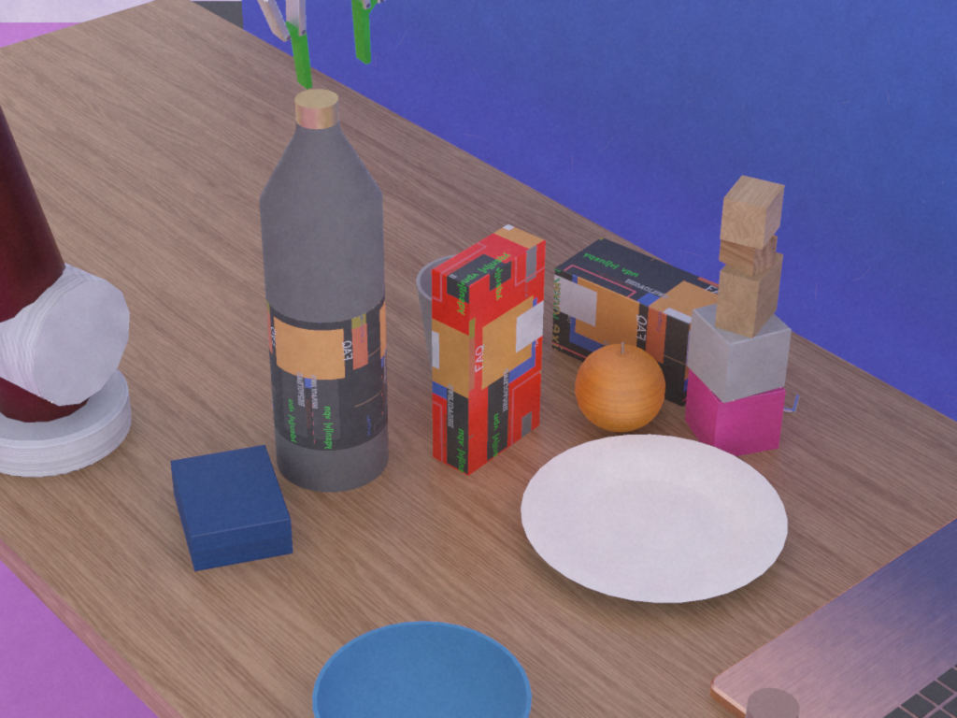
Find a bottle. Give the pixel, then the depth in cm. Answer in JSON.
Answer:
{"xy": [325, 305], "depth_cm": 132.5}

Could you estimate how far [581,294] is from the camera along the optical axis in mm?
1533

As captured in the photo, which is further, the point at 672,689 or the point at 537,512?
the point at 537,512

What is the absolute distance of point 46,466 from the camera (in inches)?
56.02

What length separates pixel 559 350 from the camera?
5.185 feet

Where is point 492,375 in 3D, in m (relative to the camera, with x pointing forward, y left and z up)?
(1.410, -0.011, -0.012)

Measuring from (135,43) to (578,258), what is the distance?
761 millimetres

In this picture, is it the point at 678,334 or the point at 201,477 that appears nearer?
the point at 201,477

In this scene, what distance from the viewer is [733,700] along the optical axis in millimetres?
1223

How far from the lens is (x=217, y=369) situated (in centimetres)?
155.5

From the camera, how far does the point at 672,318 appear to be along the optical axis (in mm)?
1479

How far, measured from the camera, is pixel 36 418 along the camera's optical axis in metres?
1.431

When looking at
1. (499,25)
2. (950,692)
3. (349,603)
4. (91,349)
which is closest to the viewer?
(950,692)

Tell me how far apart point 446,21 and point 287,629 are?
89.1cm

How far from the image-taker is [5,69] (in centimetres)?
202.7

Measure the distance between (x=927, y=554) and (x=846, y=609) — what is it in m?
0.091

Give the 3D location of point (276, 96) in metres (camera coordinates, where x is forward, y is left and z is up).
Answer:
(1.978, 0.216, 0.279)

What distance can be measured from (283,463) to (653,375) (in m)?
0.297
